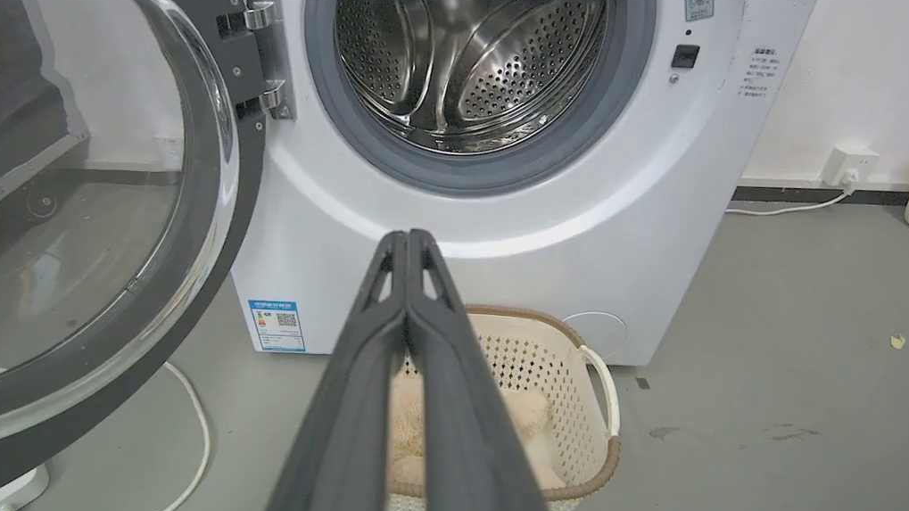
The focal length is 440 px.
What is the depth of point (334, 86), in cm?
45.6
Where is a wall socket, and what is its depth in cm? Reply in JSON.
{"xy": [853, 159], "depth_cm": 97.1}
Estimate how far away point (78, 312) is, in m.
0.326
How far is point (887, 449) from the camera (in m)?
0.568
